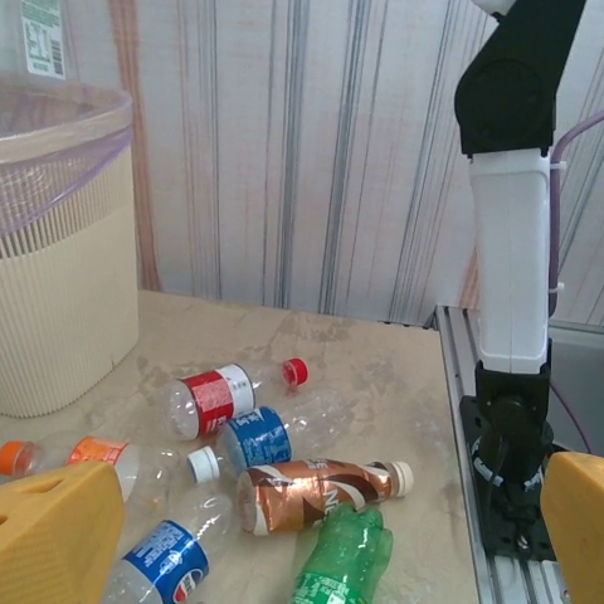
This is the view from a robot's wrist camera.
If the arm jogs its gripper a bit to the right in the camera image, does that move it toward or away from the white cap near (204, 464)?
away from
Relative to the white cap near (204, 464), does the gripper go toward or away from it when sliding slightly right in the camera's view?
away from
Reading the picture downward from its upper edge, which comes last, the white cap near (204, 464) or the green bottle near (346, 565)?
the green bottle
